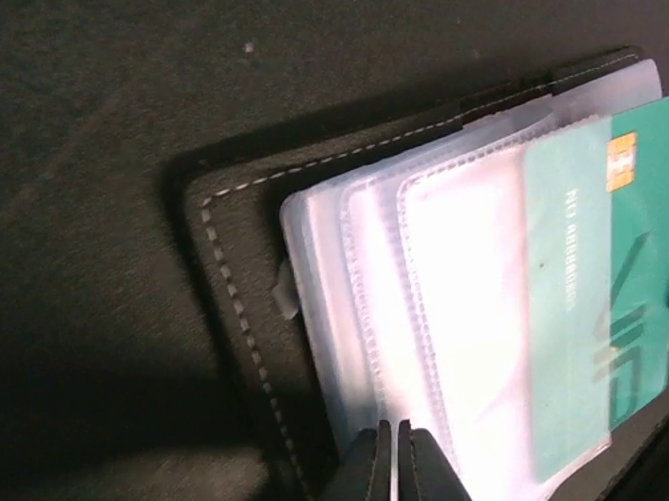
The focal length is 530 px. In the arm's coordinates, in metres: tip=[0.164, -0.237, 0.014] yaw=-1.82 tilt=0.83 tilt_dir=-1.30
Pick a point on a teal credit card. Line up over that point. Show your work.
Teal credit card: at (607, 178)
Going straight down, the gripper lands at: (394, 455)
Offset right in the image ~ 0.043 m
Offset up in the image ~ 0.052 m
Image right, in the arm's axes = (cos(yaw), sin(yaw)) = (cos(-1.82), sin(-1.82)) = (-0.247, -0.969)
Image up, in the arm's axes = (-sin(yaw), cos(yaw)) = (0.969, -0.247)
Move = offset right * image right + offset up * image up = 0.043 * (-0.247, -0.969) + 0.052 * (0.969, -0.247) = (0.040, -0.055) m
Target = tip + move = (0.164, -0.237) + (0.040, -0.055) = (0.204, -0.292) m
Length of the move = sqrt(0.040**2 + (-0.055)**2) = 0.068 m
Lined up to begin with (within 0.02 m)? 0.068 >= 0.02, so no
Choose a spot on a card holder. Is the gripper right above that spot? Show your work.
Card holder: at (234, 184)
Going straight down, the gripper lands at: (394, 455)
Offset right in the image ~ -0.026 m
Offset up in the image ~ 0.048 m
Image right, in the arm's axes = (cos(yaw), sin(yaw)) = (cos(-1.82), sin(-1.82)) = (-0.247, -0.969)
Image up, in the arm's axes = (-sin(yaw), cos(yaw)) = (0.969, -0.247)
Move = offset right * image right + offset up * image up = -0.026 * (-0.247, -0.969) + 0.048 * (0.969, -0.247) = (0.053, 0.013) m
Target = tip + move = (0.164, -0.237) + (0.053, 0.013) = (0.217, -0.224) m
Length of the move = sqrt(0.053**2 + 0.013**2) = 0.055 m
Lined up (within 0.02 m)? 0.055 >= 0.02, so no
